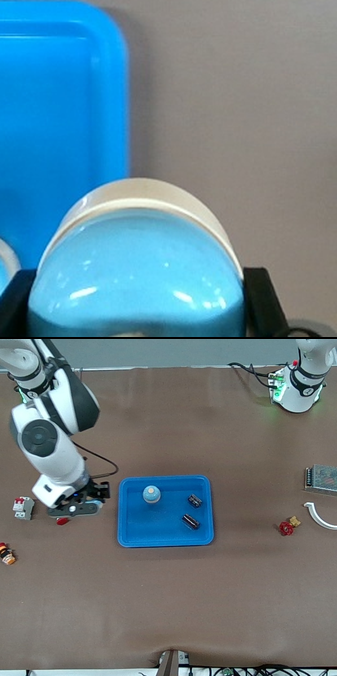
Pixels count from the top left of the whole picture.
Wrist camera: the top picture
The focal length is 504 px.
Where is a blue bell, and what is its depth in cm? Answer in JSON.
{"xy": [135, 310], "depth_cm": 11.6}
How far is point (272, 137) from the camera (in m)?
0.36
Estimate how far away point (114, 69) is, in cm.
32.6
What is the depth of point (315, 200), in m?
0.37
